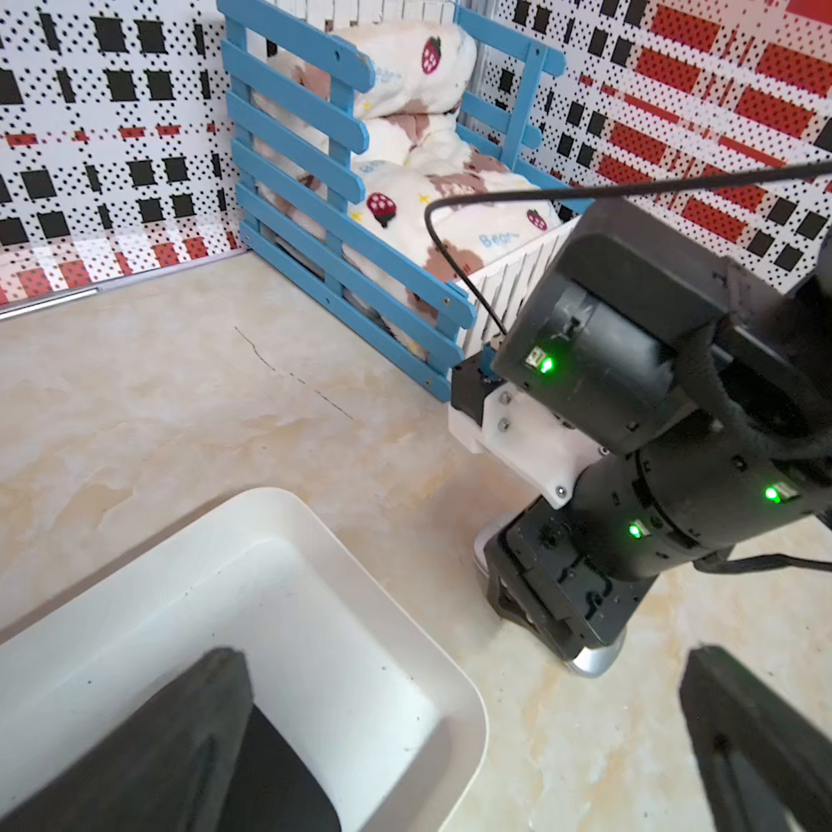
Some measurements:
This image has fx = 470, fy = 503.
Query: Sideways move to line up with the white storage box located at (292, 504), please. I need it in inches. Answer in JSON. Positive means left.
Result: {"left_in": 4}
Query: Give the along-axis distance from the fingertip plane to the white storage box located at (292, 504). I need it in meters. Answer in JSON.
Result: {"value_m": 0.17}
